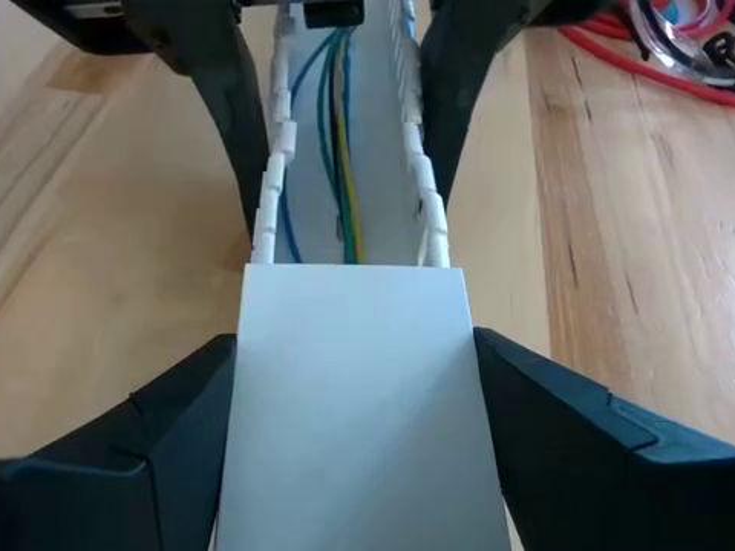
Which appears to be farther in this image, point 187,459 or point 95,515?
point 187,459

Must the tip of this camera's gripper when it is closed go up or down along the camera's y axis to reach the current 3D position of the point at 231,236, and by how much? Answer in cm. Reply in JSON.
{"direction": "up", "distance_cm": 3.3}

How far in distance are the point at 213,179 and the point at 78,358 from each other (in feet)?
0.270

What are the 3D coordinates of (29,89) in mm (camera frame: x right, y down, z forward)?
(-150, -83, 207)

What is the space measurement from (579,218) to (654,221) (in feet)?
0.098

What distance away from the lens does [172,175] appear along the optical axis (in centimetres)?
19.0

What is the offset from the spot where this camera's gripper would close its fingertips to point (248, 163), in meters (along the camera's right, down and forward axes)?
(-0.036, -0.052, 0.035)

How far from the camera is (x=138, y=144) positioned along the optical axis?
196 mm

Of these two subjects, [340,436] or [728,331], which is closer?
[340,436]

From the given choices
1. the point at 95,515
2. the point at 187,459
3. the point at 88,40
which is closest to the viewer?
the point at 95,515

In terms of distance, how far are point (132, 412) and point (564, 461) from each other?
2.40 inches

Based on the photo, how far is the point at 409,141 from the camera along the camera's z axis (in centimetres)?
14.6

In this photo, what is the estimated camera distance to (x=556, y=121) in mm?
228

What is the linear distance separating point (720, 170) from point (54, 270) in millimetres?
266

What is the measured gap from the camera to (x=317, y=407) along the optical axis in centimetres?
9.4

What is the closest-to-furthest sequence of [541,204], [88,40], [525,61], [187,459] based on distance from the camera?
1. [187,459]
2. [88,40]
3. [541,204]
4. [525,61]

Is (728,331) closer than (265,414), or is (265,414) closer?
(265,414)

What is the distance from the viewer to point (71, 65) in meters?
0.218

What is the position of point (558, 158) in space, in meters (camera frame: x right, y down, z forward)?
(0.079, -0.049, 0.216)

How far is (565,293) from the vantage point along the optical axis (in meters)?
0.181

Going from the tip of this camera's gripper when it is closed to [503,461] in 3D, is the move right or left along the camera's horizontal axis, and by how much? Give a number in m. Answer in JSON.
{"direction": "right", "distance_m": 0.023}

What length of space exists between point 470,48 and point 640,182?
0.379ft

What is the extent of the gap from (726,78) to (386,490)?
258 mm

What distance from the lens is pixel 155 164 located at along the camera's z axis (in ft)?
0.630

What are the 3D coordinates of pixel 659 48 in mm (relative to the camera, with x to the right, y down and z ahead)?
(133, -104, 238)

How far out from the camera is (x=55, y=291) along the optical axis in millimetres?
159

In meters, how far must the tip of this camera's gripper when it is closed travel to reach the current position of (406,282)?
0.019
